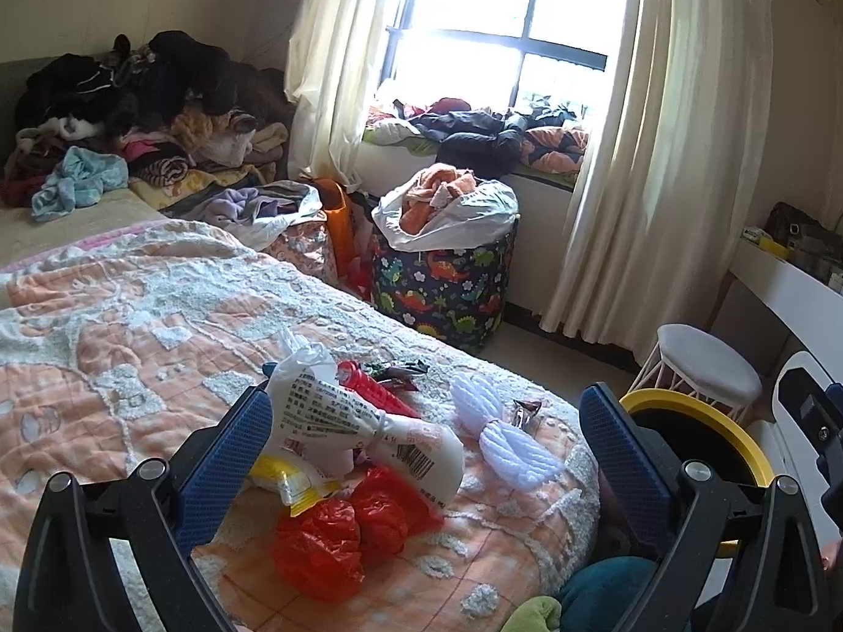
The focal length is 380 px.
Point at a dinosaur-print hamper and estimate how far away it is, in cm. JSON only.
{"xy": [450, 293], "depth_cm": 127.6}
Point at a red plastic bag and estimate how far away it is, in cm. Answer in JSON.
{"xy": [317, 545], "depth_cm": 16.9}
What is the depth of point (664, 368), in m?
0.788
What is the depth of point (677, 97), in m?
0.991
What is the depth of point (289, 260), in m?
1.375
